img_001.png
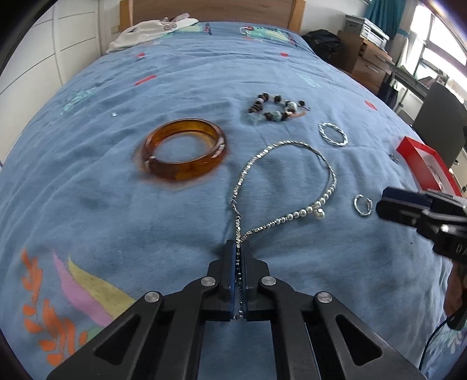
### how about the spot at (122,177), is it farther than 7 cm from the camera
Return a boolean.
true

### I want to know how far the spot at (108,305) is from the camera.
~7.7 cm

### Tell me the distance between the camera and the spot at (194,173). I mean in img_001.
~13.4 cm

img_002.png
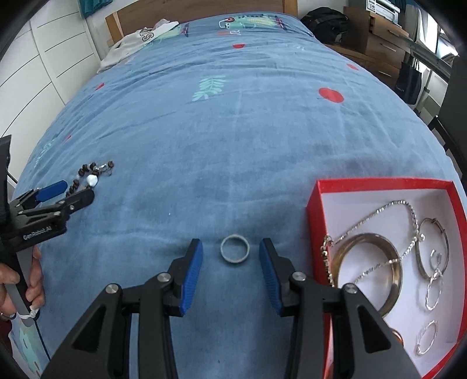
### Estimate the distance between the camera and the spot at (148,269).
~11.8 cm

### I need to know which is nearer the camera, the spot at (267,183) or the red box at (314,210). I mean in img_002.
the red box at (314,210)

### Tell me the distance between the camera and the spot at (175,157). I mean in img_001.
~14.3 cm

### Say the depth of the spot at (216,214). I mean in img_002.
~13.7 cm

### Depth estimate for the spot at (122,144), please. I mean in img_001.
~14.5 cm

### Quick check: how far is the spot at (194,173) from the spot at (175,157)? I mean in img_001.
~2.7 cm

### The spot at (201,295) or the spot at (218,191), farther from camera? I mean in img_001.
the spot at (218,191)

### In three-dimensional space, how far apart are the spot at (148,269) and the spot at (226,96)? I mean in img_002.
~23.8 cm

